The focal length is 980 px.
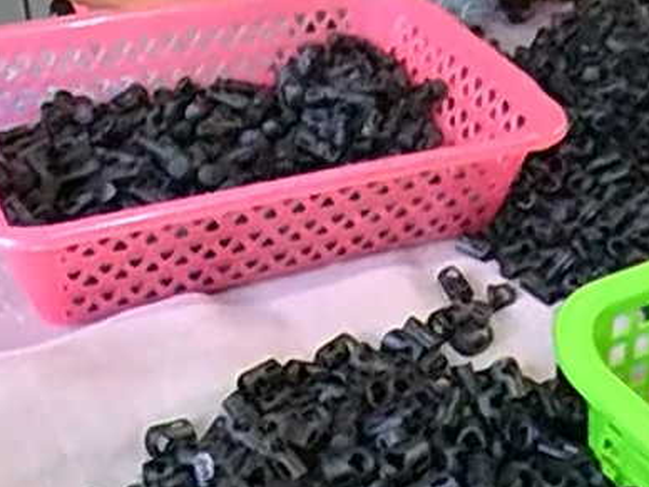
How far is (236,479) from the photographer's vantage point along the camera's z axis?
34.6cm

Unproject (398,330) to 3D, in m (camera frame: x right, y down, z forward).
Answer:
(0.035, 0.041, 0.463)

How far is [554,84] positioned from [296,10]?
0.181 meters

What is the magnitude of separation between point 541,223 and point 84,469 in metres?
0.281

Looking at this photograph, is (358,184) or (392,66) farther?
(392,66)

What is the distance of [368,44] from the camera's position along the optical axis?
2.144 ft

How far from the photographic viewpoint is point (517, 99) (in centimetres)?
55.0

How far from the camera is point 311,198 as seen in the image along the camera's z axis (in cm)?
46.9

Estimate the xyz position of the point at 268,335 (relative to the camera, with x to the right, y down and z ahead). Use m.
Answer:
(-0.026, 0.043, 0.459)

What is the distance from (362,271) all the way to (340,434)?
0.154 meters

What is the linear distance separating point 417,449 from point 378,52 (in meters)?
0.349

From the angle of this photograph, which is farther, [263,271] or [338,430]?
[263,271]

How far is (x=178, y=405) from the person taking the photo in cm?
40.9

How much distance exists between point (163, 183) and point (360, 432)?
0.590 feet

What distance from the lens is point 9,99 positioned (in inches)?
22.11

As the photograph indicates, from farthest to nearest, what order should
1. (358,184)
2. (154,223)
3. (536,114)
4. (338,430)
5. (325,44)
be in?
(325,44)
(536,114)
(358,184)
(154,223)
(338,430)

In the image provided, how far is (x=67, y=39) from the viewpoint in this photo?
580 mm

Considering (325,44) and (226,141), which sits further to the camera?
(325,44)

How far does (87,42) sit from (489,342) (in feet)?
0.985

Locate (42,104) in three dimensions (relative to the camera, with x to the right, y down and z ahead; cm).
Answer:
(-16.4, -8.1, 56.6)

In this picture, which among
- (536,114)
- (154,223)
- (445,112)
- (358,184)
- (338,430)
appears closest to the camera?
(338,430)

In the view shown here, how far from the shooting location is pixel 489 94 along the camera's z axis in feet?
1.855

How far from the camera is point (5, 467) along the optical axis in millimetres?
374
